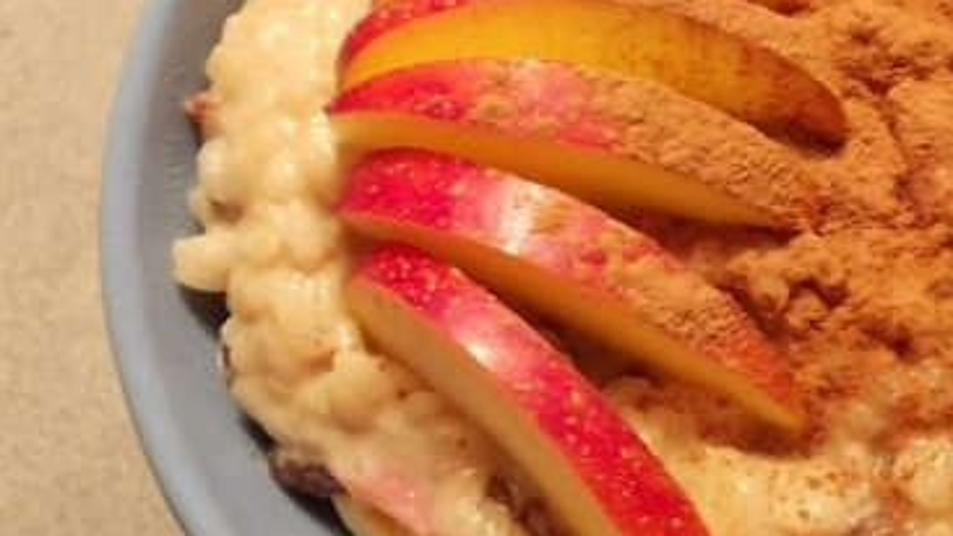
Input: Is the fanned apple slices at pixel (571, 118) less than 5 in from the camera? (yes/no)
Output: No.
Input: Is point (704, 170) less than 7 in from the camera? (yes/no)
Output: No.
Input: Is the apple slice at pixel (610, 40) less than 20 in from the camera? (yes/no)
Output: Yes.
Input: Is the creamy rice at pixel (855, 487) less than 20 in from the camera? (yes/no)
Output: Yes.
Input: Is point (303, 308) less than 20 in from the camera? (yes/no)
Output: Yes.
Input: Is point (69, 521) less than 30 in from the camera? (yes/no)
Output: Yes.
